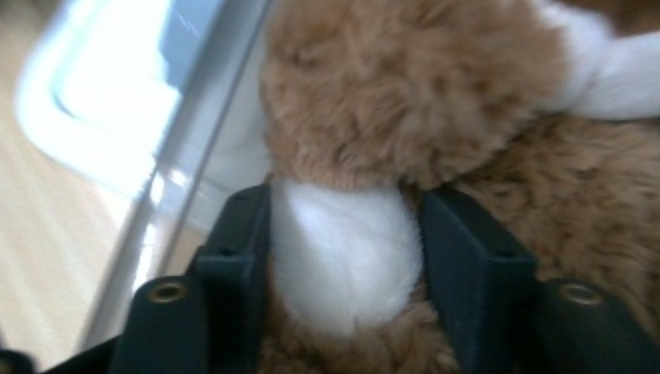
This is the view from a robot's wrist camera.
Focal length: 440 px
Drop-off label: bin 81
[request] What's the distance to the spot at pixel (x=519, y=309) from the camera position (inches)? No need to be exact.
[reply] about 3 in
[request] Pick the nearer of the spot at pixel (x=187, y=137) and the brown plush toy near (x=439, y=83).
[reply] the brown plush toy near (x=439, y=83)
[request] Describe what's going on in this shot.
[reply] Two dark gripper fingers are positioned around a white patch on a fluffy brown plush toy. A clear plastic edge runs along its left side, with a pale translucent item and a light wood-look surface beyond it. The view is close up and a bit blurry.
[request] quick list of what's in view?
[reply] brown and white plush toy, dark gripper fingers, clear plastic edge, pale translucent item, light wood-look surface
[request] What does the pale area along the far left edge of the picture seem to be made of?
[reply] light wood or wood-look laminate
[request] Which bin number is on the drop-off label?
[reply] The label says bin 81.
